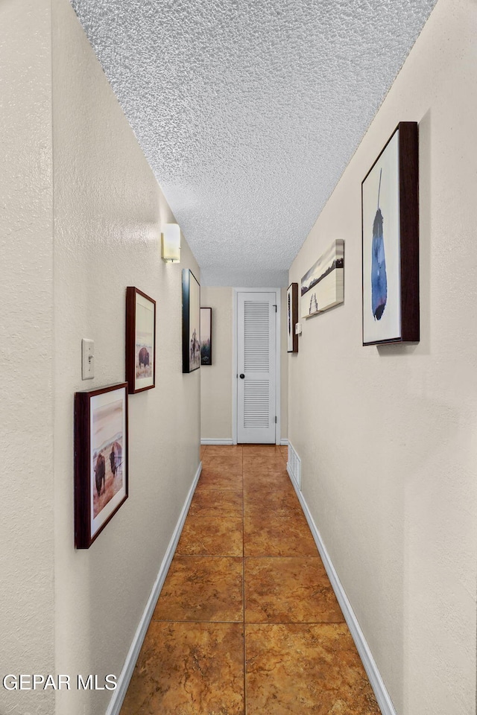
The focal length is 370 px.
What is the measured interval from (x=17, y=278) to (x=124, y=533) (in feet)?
3.62

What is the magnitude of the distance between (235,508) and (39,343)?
278cm

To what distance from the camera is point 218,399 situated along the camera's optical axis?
18.5ft

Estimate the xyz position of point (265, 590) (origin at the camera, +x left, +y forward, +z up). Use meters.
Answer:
(-0.16, 2.16, -1.37)

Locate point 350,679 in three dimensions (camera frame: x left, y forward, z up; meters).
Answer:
(-0.48, 1.57, -1.37)

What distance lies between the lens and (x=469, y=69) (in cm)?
91

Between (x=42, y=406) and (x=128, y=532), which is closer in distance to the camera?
(x=42, y=406)

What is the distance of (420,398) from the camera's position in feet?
3.85

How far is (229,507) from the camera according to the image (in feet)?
10.9

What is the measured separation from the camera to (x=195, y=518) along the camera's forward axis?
3.08m

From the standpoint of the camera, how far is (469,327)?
92 cm

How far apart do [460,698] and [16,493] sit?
1.25 meters

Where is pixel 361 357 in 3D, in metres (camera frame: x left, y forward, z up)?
(-0.58, 1.74, 0.00)

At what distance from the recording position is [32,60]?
0.93 metres

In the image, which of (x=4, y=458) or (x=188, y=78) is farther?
(x=188, y=78)

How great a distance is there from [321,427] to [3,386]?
6.88 feet

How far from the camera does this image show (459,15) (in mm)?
945

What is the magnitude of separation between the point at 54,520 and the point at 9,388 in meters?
0.36

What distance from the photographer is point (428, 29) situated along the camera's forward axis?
1.09 meters

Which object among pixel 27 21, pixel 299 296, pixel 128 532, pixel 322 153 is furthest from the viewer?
pixel 299 296

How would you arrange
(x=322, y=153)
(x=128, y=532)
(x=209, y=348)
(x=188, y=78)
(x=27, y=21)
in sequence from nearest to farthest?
(x=27, y=21)
(x=188, y=78)
(x=128, y=532)
(x=322, y=153)
(x=209, y=348)

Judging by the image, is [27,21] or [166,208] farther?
[166,208]

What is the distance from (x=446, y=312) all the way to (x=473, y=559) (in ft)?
2.08
